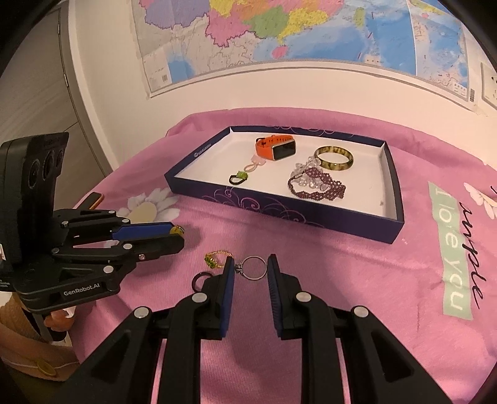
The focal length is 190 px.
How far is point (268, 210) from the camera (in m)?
0.200
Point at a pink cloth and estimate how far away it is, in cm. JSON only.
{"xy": [396, 279], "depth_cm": 12.2}
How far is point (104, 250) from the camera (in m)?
0.102
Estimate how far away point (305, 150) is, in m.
0.291
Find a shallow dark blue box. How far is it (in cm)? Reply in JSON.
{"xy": [384, 229], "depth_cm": 14.1}
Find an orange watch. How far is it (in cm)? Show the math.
Position in the image: (275, 148)
Opposite edges: (255, 148), (295, 147)
Span in the image = √((295 - 255)² + (148 - 147)²) = 40 px
Real span ≈ 6.2 cm
Depth = focal length · real span / span in the image = 190 · 6.2 / 40 = 29.4 cm
